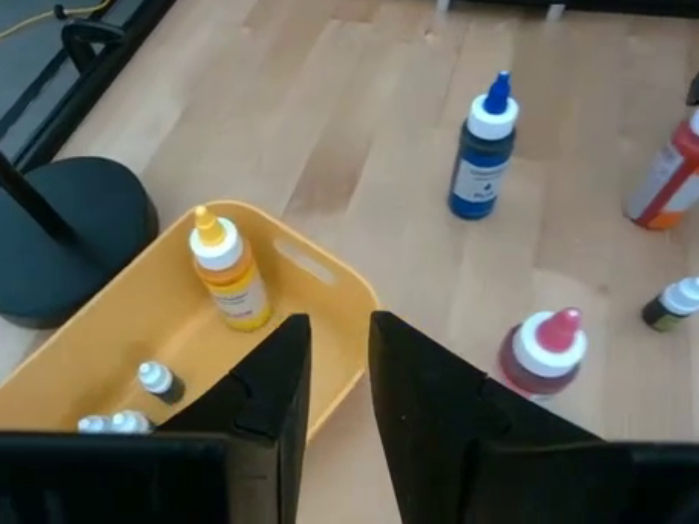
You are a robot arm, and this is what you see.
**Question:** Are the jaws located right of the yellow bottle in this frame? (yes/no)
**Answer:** Yes

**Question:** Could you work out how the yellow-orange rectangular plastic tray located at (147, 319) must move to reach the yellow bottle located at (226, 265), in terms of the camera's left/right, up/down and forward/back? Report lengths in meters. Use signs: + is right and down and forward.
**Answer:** (+0.055, -0.036, -0.044)

